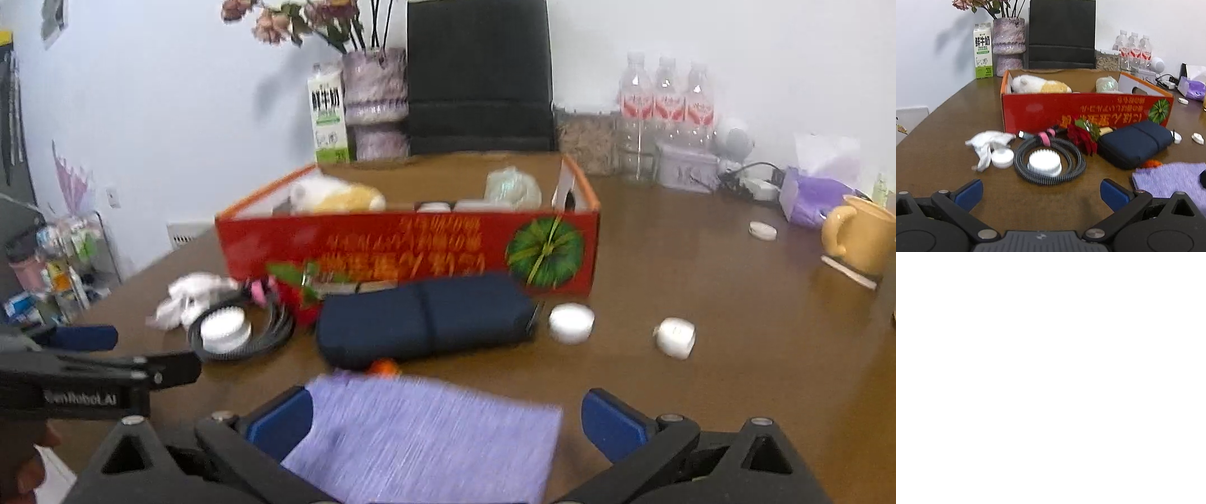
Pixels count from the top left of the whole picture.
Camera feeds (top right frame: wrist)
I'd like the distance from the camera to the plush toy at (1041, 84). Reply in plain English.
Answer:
Roughly 14.2 inches from the viewpoint.
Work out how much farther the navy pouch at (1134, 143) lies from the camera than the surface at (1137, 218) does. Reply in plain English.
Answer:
I'd say 5.9 inches.
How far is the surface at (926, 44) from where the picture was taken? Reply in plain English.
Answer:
Approximately 27.7 inches.
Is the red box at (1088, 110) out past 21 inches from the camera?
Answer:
No.
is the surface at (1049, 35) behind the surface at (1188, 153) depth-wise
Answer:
Yes.
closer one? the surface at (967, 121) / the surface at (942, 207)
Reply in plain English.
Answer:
The surface at (942, 207) is closest.
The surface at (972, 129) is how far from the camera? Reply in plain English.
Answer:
The camera is 12.4 inches from the surface at (972, 129).
